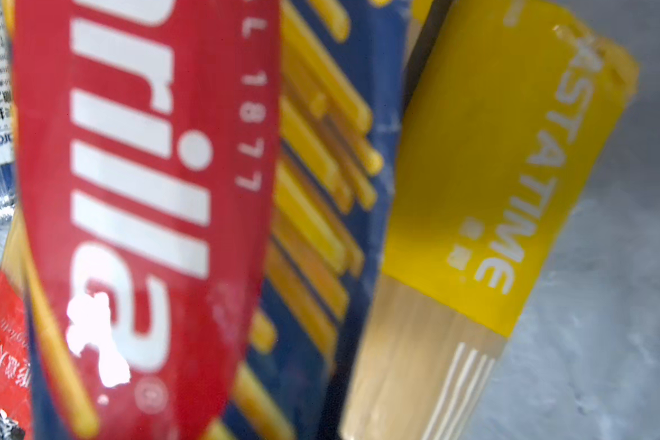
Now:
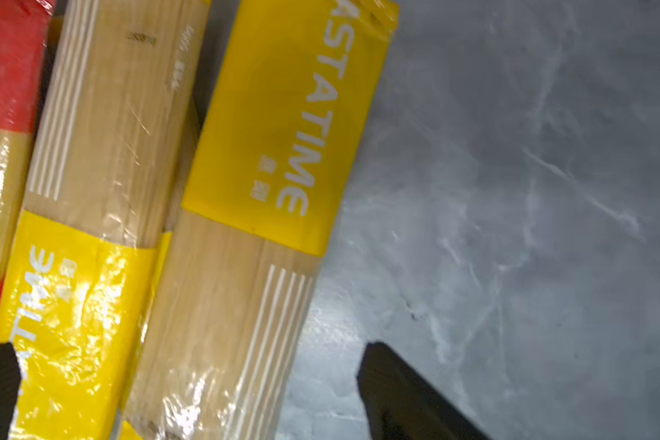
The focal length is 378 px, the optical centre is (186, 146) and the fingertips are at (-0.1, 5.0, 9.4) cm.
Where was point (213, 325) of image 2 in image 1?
[386, 398]
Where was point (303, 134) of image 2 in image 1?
[518, 200]
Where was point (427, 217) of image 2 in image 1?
[620, 306]
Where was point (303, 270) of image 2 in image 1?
[492, 352]
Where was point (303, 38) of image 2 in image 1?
[531, 87]
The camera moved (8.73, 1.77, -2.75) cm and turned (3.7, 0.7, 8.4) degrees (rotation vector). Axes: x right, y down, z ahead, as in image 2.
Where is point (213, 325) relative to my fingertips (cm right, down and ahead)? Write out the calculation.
Same point in image 1: (386, 398)
Lens distortion: small
With the camera's turn undone = (386, 398) rotated by (-3.7, -0.7, -8.4) degrees = (426, 399)
Parallax in x = 426 - 213 = 213 px
Pixels from centre = 426 - 186 = 240 px
Depth = (focal length * move right - pixels from centre * move ahead) / parallax = (378 * 8.73 - 240 * (-2.75)) / 213 = (3299.94 - (-660)) / 213 = 3959.94 / 213 = 18.6 cm
Right of the camera ~ 1.3 cm
Down from the camera ~ 8.3 cm
Offset = (right, down, depth) - fingertips = (1.3, 8.3, 18.6) - (-0.1, 5.0, 9.4) = (1.4, 3.3, 9.2) cm
If I closed now, would that point be between the fingertips? no
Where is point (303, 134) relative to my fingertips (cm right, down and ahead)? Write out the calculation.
Same point in image 1: (518, 200)
Lens distortion: small
With the camera's turn undone = (518, 200) rotated by (-3.7, -0.7, -8.4) degrees = (518, 176)
Parallax in x = 518 - 303 = 215 px
Pixels from centre = 518 - 186 = 332 px
Depth = (focal length * move right - pixels from centre * move ahead) / parallax = (378 * 8.73 - 332 * (-2.75)) / 215 = (3299.94 - (-913)) / 215 = 4212.94 / 215 = 19.6 cm
Right of the camera = (x - centre x) * depth / focal length = (303 - 186) * 19.6 / 378 = 6.1 cm
Down from the camera = (y - centre y) * depth / focal length = (134 - 146) * 19.6 / 378 = -0.6 cm
Offset = (right, down, depth) - fingertips = (6.1, -0.6, 19.6) - (-0.1, 5.0, 9.4) = (6.2, -5.6, 10.2) cm
If I closed now, would that point be between the fingertips? no
